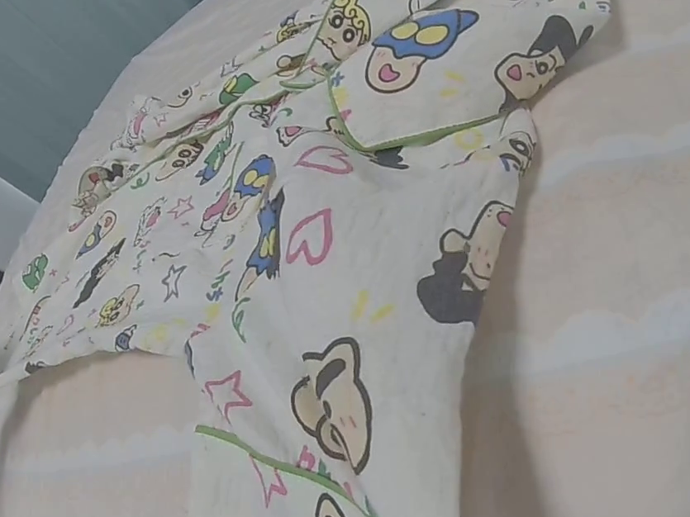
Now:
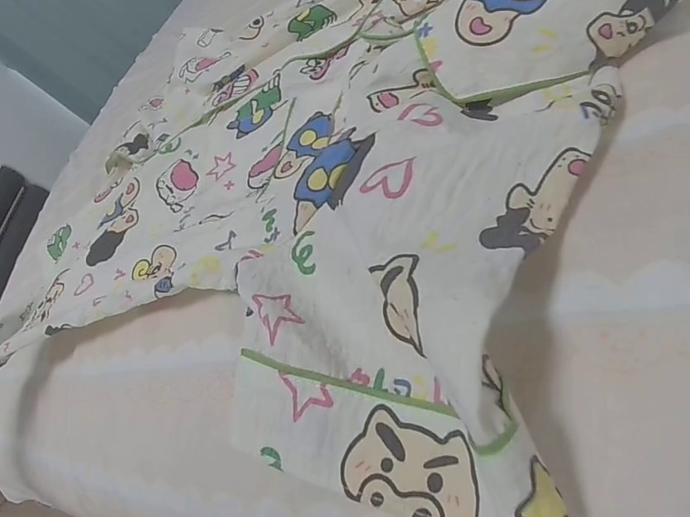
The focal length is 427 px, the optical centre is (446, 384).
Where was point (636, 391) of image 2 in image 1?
[571, 452]
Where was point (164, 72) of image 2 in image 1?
[102, 147]
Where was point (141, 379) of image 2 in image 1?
[96, 473]
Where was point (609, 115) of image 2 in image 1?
[527, 165]
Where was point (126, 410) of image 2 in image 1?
[85, 506]
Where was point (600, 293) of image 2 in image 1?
[525, 354]
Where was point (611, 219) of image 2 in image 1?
[531, 273]
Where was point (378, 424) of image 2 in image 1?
out of view
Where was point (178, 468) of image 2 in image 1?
out of view
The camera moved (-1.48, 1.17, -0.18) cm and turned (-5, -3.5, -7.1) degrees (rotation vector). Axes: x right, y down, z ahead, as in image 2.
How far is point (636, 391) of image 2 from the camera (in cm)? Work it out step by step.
Same point in image 1: (571, 452)
Lens distortion: too large to triangulate
Depth by eye ≈ 11.8 cm
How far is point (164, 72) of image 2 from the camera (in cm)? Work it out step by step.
Same point in image 1: (102, 147)
Lens distortion: too large to triangulate
Depth by eye ≈ 52.2 cm
